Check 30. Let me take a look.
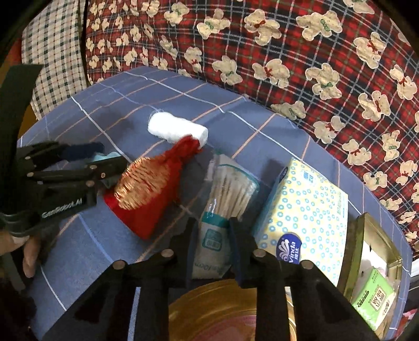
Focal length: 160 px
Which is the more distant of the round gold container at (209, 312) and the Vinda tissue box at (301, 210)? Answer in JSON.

{"result": "Vinda tissue box"}

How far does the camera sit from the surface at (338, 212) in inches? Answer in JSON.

{"result_in": 4.8}

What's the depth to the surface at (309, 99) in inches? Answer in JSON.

{"result_in": 9.3}

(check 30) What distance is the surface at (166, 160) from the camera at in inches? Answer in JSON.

{"result_in": 6.3}

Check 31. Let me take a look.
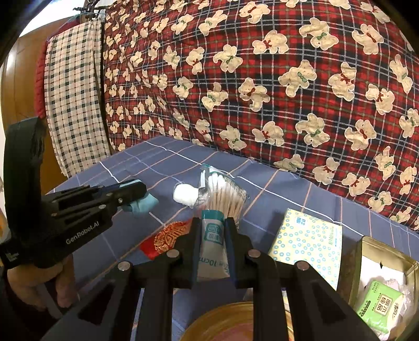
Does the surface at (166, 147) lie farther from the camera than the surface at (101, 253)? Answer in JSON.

{"result": true}

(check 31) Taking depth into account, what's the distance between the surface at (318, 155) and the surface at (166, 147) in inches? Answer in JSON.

{"result_in": 17.0}

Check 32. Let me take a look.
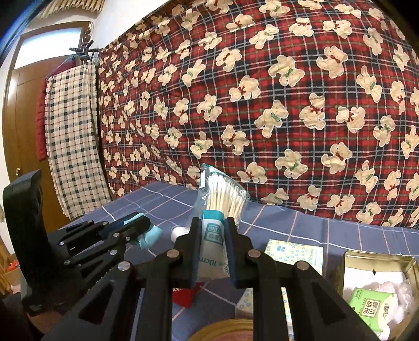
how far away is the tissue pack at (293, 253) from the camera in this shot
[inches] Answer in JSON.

{"result_in": 7.4}

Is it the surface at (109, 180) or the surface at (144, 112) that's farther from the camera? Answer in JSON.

{"result": "surface at (109, 180)"}

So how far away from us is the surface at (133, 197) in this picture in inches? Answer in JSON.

{"result_in": 20.4}

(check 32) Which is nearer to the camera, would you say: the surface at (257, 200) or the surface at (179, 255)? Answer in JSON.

{"result": "surface at (179, 255)"}

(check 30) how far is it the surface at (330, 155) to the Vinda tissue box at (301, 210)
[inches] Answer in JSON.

{"result_in": 9.9}

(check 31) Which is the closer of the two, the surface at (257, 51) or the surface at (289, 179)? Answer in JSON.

{"result": "surface at (257, 51)"}

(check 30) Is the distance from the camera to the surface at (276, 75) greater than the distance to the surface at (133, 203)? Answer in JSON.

{"result": true}

